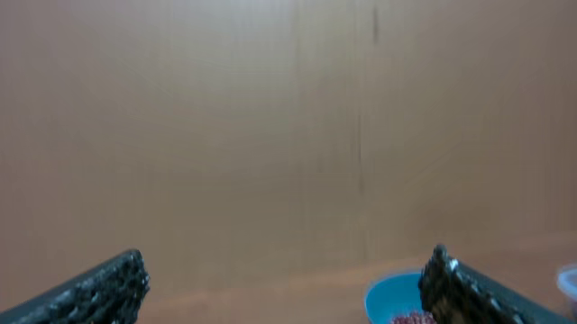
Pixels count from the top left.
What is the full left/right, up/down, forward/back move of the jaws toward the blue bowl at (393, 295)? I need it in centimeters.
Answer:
right 15.0 centimetres; down 28.3 centimetres; forward 22.1 centimetres
